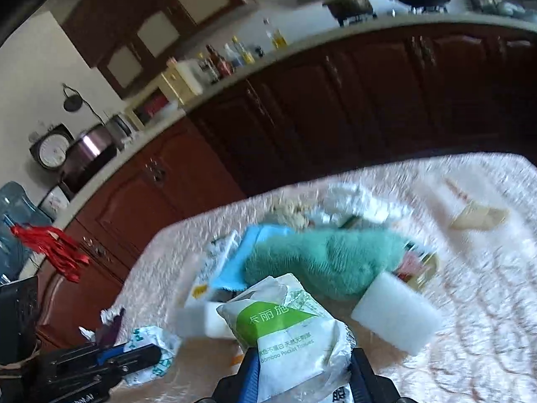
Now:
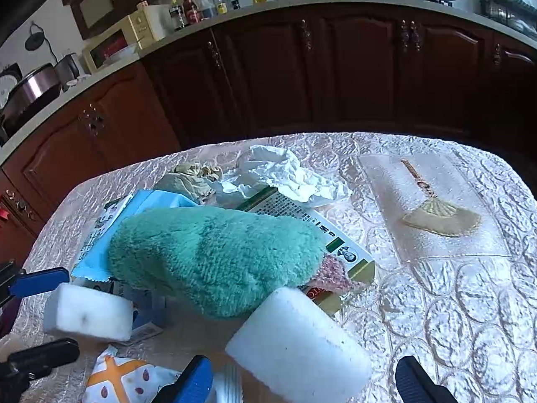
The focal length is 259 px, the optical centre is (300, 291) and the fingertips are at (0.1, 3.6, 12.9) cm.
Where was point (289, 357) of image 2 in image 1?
[394, 315]
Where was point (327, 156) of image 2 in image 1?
[388, 186]
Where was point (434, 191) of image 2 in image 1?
[471, 198]
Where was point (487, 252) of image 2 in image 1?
[516, 237]
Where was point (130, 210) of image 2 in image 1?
[250, 240]
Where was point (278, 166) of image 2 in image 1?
[356, 199]
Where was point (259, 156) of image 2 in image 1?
[338, 193]
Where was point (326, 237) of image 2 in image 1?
[402, 243]
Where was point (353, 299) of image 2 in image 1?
[426, 283]
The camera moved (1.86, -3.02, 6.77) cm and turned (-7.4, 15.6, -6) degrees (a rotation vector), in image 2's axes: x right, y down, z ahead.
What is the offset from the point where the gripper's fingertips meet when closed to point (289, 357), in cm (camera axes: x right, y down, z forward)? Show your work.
Same point in image 1: (394, 315)
Lens distortion: small
Without the rotation = (394, 315) rotated by (7.4, -15.6, 6) degrees = (318, 286)
Parallax in y = 286 - 357 = -71 px
Pixels from centre = 286 - 291 = -5 px
Depth = (focal length * move down - pixels from centre * move ahead) / parallax = (259 * (-3.02) - (-5) * 6.77) / (-71) = (-782.18 - (-33.85)) / (-71) = -748.33 / (-71) = 10.5 cm
Right of the camera = (x - centre x) * depth / focal length = (289 - 300) * 10.5 / 259 = -0.4 cm
Down from the camera = (y - centre y) * depth / focal length = (357 - 291) * 10.5 / 259 = 2.7 cm
From the fingertips = (right, down, depth) - fingertips = (-0.4, 2.7, 10.5) - (0.1, 3.6, 12.9) = (-0.5, -0.9, -2.4) cm
Between the fingers? maybe
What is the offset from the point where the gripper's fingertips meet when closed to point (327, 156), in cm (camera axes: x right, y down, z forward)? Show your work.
Same point in image 1: (388, 186)
Lens distortion: too large to triangulate
Depth ~ 23.0 cm
Right of the camera ~ 2.6 cm
Down from the camera ~ -13.3 cm
From the fingertips = (right, down, depth) - fingertips = (2.6, -13.3, 23.0) - (0.1, 3.6, 12.9) = (2.5, -16.9, 10.1) cm
Between the fingers? no
